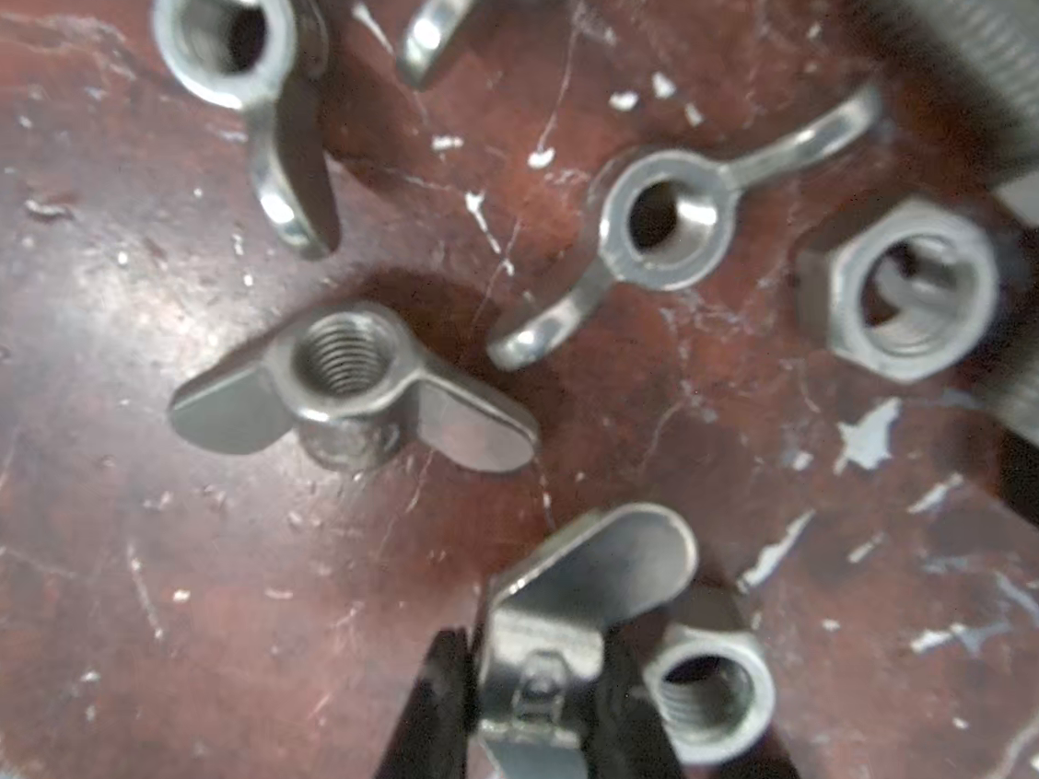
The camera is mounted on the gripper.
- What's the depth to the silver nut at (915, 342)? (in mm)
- 94 millimetres
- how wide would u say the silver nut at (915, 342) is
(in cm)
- 2.7 centimetres
